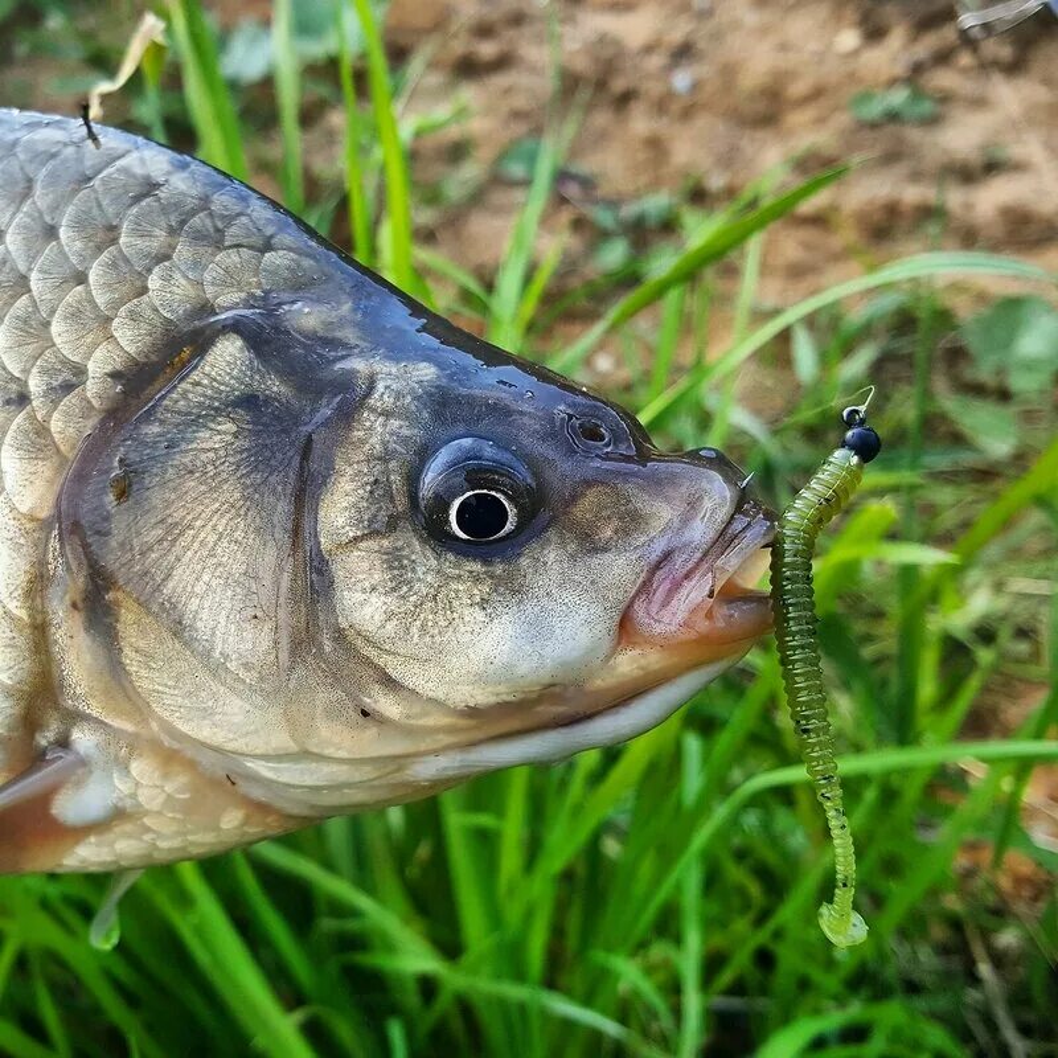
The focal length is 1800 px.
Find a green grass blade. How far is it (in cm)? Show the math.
Position in the image: (696, 263)
Edges: (553, 364), (847, 165)
Apparent size = sqrt((847 - 553)^2 + (364 - 165)^2) = 355 px
True size: about 4.8 cm
Distance = focal length * true size / apparent size = 1800 * 4.8 / 355 = 24.3 cm
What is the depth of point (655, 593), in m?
0.18
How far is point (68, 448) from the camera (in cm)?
19.6
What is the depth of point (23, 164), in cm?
20.7
